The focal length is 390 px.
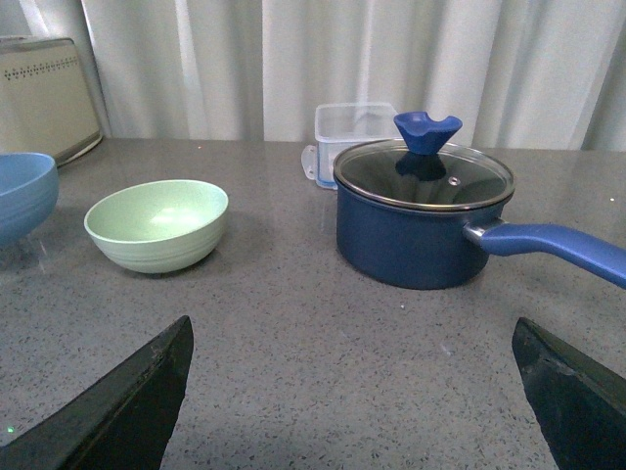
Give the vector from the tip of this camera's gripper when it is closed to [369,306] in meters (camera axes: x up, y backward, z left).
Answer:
(-0.035, -0.235, -0.040)

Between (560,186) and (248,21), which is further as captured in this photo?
(248,21)

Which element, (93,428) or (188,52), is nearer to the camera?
(93,428)

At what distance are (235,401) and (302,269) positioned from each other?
155mm

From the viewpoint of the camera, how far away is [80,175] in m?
0.609

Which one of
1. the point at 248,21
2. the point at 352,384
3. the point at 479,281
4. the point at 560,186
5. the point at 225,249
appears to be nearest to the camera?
the point at 352,384

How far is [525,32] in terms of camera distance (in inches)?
25.04

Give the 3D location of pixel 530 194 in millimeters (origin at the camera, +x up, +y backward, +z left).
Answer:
(64, -544, -305)

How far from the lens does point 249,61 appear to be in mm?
691

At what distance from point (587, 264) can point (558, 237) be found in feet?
0.084

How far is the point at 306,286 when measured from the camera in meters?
0.361

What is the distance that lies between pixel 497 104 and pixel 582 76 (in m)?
0.132

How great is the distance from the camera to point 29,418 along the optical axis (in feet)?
0.812

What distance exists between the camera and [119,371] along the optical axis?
0.077 meters

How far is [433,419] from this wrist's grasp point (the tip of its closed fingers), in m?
0.182

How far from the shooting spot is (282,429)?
0.239m

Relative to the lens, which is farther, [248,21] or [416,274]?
[248,21]

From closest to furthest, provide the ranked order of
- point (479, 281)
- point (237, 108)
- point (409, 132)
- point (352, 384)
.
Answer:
point (352, 384)
point (409, 132)
point (479, 281)
point (237, 108)

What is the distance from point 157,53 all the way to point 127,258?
511 millimetres

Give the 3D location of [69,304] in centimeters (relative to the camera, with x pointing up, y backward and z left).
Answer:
(-5.7, -34.3, 21.6)

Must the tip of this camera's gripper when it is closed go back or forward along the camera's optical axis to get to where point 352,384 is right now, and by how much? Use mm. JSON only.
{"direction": "forward", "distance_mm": 166}

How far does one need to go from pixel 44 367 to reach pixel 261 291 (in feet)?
0.568

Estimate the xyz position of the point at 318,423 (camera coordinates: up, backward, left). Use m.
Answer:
(-0.114, -0.242, -0.003)

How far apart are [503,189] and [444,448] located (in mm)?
214

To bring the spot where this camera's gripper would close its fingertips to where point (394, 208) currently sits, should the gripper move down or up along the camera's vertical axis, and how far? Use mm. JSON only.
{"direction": "up", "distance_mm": 48}

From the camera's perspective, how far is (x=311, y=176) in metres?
0.582

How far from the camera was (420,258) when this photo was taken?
0.333 meters
